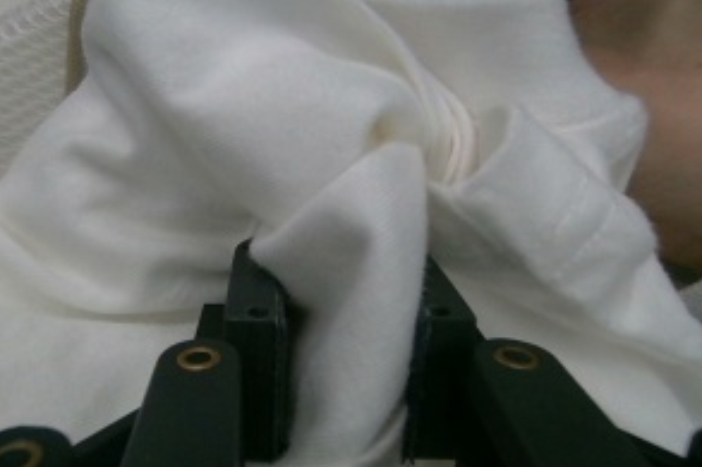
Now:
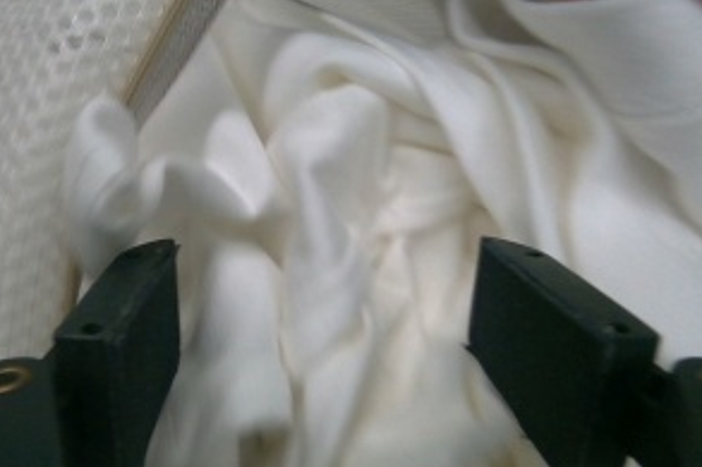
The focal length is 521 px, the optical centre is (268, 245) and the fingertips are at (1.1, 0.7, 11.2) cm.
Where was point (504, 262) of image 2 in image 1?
[299, 305]
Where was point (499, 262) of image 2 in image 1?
[296, 306]
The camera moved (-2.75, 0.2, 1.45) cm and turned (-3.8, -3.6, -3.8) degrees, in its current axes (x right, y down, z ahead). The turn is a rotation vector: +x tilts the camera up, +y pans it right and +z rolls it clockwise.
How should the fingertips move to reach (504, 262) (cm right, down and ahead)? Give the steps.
In image 1: (299, 305)
Lens distortion: small
Corrected for the turn = (299, 305) rotated by (3.8, 3.6, 3.8) degrees = (329, 273)
Parallax in x = 329 - 504 = -175 px
Pixels from centre = 329 - 268 = 61 px
Depth = (focal length · move right - pixels from centre · move ahead) / parallax = (521 · (-2.75) - 61 · 1.45) / (-175) = (-1432.75 - 88.45) / (-175) = -1521.2 / (-175) = 8.7 cm
Right of the camera = (x - centre x) · depth / focal length = (504 - 268) · 8.7 / 521 = 3.9 cm
Down from the camera = (y - centre y) · depth / focal length = (262 - 245) · 8.7 / 521 = 0.3 cm
From the fingertips = (right, down, depth) - fingertips = (3.9, 0.3, 8.7) - (1.1, 0.7, 11.2) = (2.8, -0.4, -2.5) cm
Between the fingers? maybe
